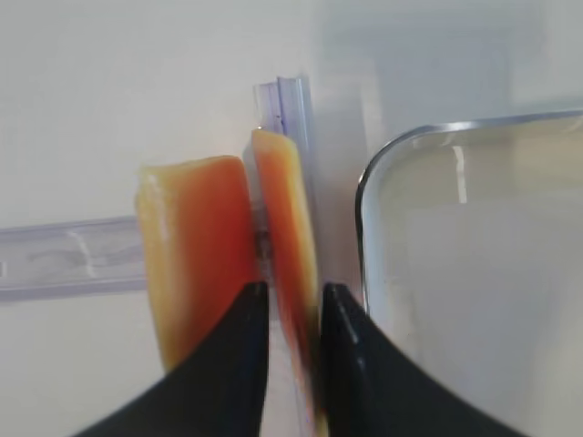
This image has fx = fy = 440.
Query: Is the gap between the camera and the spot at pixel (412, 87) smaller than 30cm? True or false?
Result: True.
